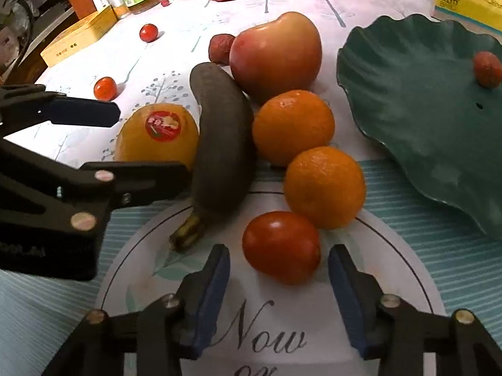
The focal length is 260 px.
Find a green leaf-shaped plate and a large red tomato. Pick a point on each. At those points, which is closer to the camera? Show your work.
Green leaf-shaped plate: pixel (455, 135), depth ~ 14.9 cm
Large red tomato: pixel (281, 246), depth ~ 10.7 cm
Depths: 10.7 < 14.9
Closer to the camera: large red tomato
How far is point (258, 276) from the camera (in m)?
0.128
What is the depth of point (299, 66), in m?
0.156
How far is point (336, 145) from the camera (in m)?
0.164
